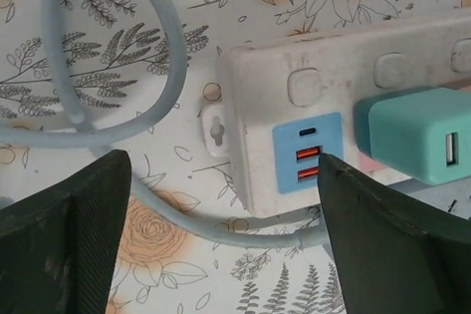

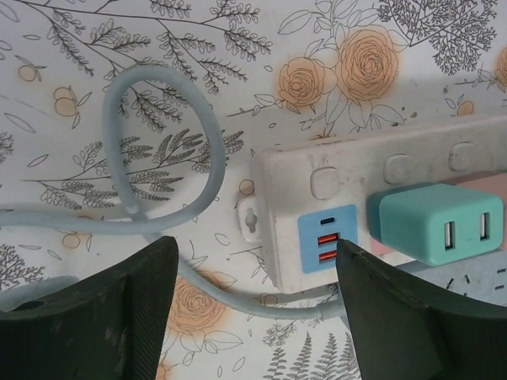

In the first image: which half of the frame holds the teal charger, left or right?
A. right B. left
A
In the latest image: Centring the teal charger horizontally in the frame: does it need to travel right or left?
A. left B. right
A
